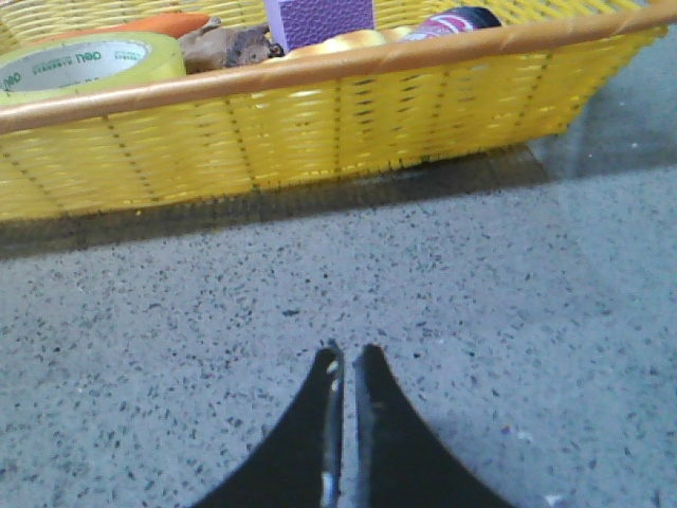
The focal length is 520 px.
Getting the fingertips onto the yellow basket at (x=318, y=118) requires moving 0.009 m to the left, 0.045 m up and 0.115 m forward.
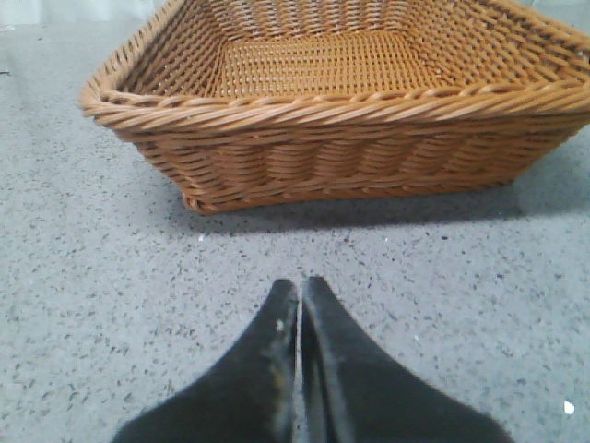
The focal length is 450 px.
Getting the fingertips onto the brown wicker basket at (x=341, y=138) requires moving 0.021 m to the right, 0.030 m up and 0.090 m forward.
